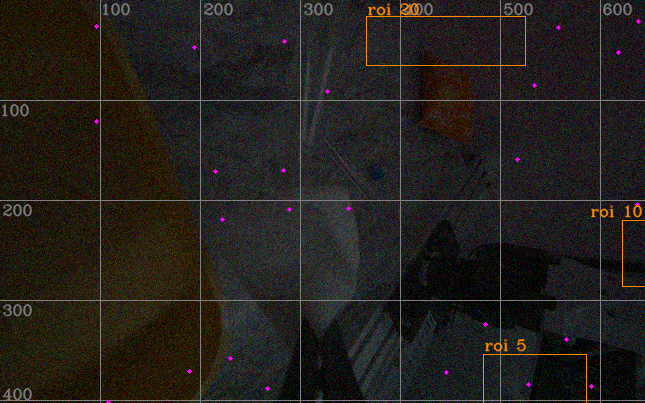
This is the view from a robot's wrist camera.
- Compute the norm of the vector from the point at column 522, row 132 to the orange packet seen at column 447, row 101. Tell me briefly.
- Somewhere around 21.7cm.
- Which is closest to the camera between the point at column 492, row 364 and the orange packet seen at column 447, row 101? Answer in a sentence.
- The orange packet seen at column 447, row 101 is the nearer one.
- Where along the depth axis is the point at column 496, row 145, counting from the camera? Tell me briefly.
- About 49.4cm from the camera.
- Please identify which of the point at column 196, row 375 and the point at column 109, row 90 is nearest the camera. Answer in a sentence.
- That would be the point at column 196, row 375.
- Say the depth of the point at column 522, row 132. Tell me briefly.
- Around 45.1cm.
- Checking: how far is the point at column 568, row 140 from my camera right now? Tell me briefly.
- Close to 41.1cm.
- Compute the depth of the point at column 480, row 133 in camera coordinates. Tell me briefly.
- 50.1cm.
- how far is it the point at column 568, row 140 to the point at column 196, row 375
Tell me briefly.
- Roughly 62.9cm.
